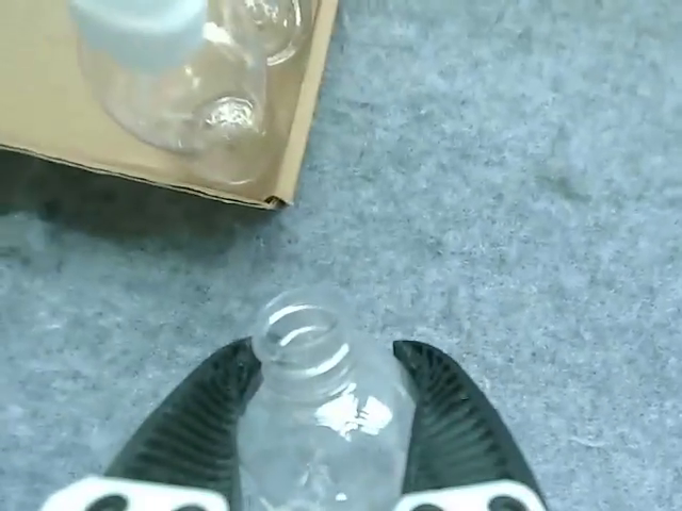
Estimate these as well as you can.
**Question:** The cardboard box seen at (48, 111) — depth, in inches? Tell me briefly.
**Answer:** About 7.3 in.

